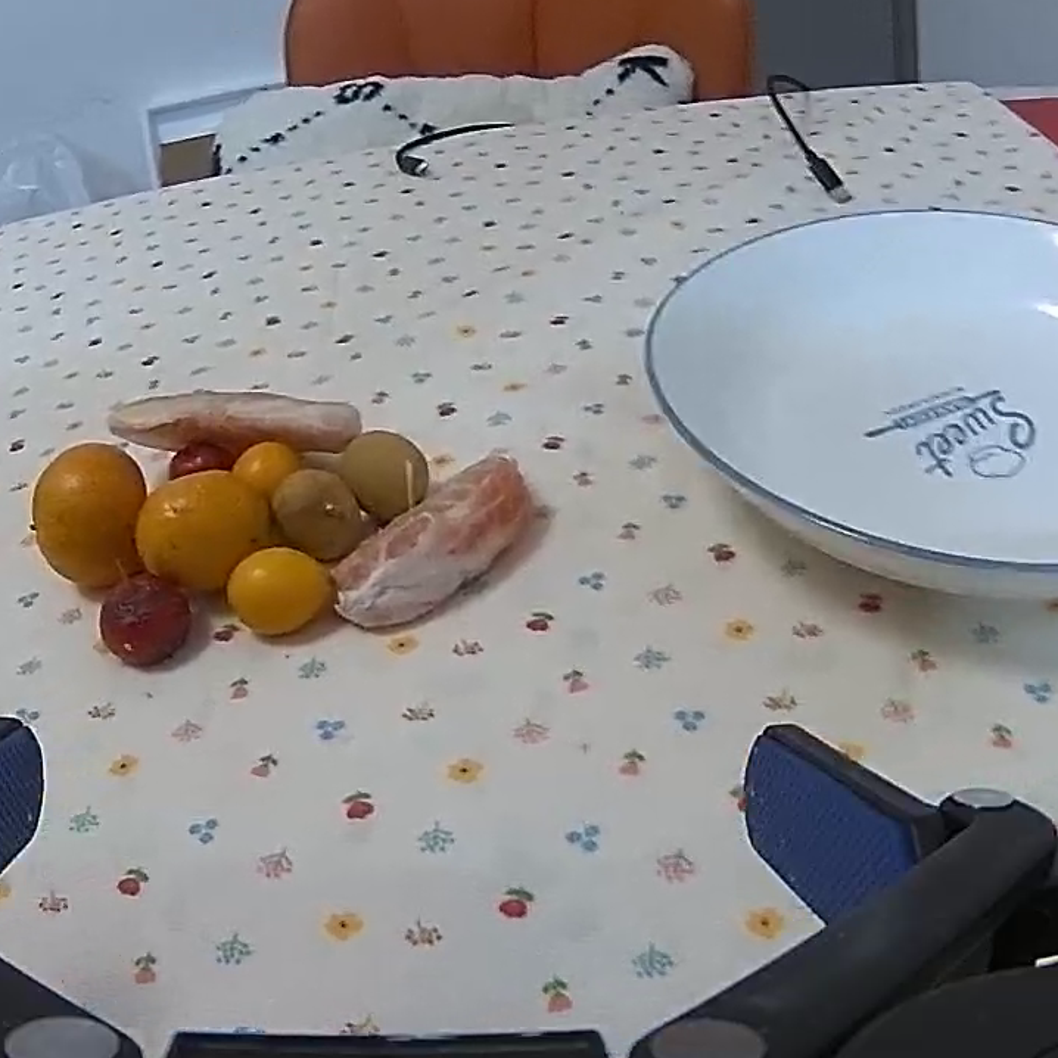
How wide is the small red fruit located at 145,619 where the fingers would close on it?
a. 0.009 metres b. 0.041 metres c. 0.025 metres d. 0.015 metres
c.
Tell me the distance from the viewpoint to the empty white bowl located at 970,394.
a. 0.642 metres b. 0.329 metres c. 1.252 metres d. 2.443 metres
b.
